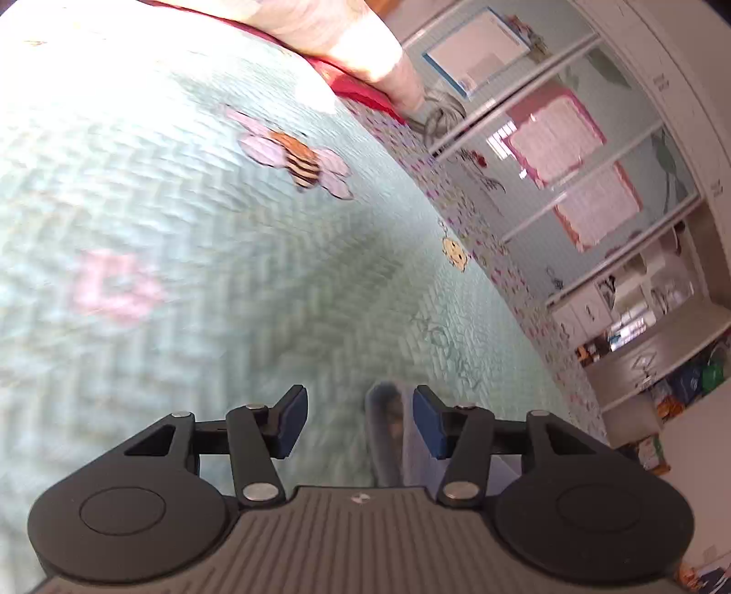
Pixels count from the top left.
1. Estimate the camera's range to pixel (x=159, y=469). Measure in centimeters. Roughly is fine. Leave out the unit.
6
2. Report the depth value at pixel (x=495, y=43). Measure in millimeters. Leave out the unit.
1581
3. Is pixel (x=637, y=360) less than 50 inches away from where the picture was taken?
no
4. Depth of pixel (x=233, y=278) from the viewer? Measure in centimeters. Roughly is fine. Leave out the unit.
21
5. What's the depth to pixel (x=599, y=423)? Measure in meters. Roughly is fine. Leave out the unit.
1.11
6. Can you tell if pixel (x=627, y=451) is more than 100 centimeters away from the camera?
yes
